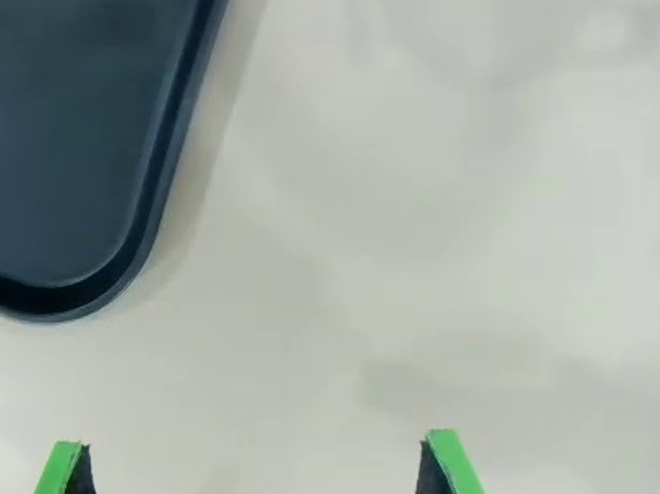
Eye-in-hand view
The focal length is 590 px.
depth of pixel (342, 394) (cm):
25.6
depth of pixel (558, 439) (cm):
26.3
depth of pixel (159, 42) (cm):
22.0
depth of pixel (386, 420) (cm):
25.9
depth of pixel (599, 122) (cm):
23.2
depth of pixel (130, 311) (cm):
24.6
